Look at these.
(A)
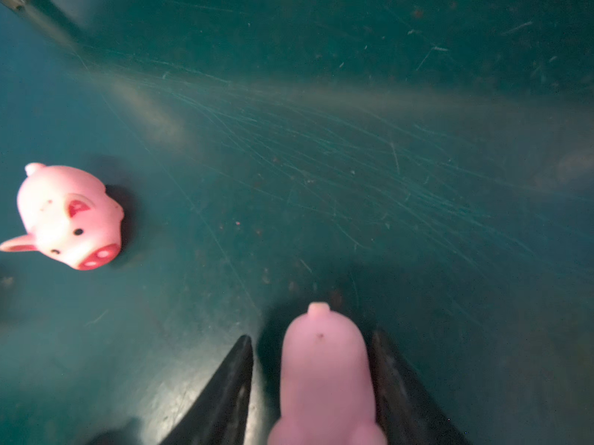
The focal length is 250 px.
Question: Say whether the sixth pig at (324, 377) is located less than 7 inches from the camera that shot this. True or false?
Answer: true

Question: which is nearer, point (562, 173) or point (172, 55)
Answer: point (562, 173)

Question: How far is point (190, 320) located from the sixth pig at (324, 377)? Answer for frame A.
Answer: 2.6 inches

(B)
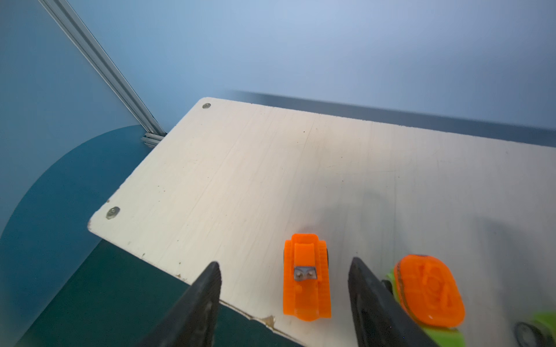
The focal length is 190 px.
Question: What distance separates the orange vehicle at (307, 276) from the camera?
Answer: 4.3 inches

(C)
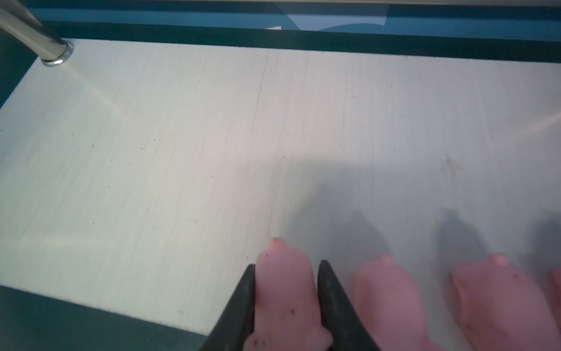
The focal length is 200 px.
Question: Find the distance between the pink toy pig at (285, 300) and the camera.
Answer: 2.9 inches

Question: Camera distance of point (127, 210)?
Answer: 5.3 inches

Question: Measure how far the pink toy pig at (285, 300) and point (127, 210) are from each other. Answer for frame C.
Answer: 4.9 inches

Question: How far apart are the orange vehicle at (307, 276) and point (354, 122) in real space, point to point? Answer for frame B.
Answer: 6.3 inches

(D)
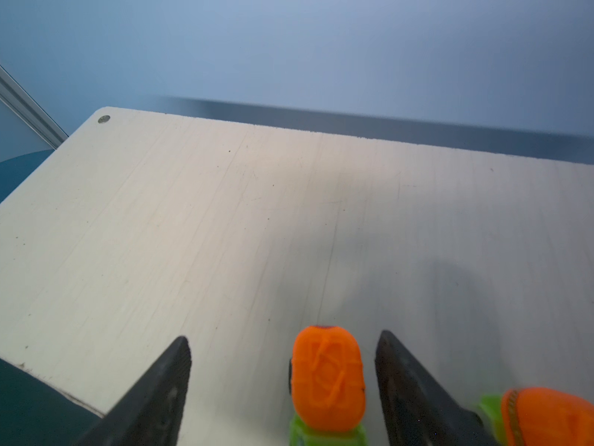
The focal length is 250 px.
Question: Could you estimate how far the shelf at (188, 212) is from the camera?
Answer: 6.5 inches

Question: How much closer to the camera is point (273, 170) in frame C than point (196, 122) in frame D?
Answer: 3.1 inches

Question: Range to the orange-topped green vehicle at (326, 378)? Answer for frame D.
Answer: 3.5 inches

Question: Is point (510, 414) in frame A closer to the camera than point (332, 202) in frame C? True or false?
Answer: true

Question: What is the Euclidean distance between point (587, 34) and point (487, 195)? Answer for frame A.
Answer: 3.5 inches

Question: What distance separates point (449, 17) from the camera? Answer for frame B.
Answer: 8.9 inches

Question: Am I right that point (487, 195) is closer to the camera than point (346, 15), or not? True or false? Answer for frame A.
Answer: true

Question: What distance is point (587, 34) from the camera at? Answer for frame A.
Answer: 4.1 inches

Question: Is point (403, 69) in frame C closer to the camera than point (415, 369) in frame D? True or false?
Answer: false

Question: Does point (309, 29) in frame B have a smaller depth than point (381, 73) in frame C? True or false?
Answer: false

